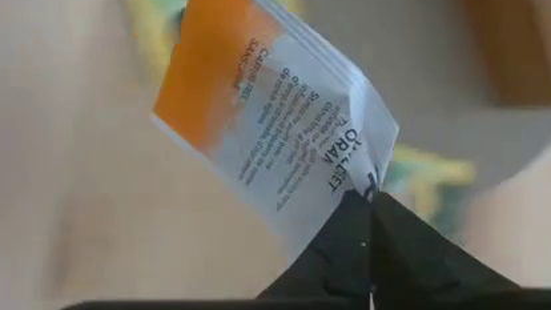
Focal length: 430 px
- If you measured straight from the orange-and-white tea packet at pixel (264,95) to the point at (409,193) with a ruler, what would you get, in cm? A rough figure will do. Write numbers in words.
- fifteen centimetres
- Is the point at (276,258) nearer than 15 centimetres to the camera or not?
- no
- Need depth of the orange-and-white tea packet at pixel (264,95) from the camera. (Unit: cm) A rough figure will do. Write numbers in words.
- ten centimetres
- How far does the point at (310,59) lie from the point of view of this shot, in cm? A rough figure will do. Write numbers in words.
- ten centimetres
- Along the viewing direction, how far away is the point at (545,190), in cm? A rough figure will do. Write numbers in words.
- twenty-nine centimetres
